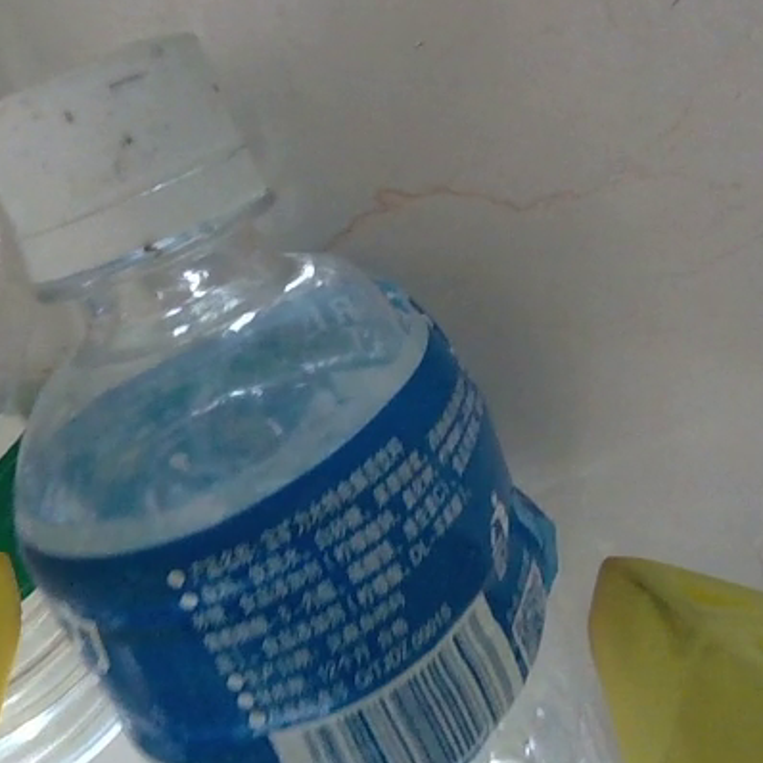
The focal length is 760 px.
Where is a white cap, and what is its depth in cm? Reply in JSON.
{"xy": [117, 131], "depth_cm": 8.0}
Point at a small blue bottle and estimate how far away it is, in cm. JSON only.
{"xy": [282, 554], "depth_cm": 7.5}
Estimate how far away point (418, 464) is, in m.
0.080
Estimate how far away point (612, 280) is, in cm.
12.2
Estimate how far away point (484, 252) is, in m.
0.123
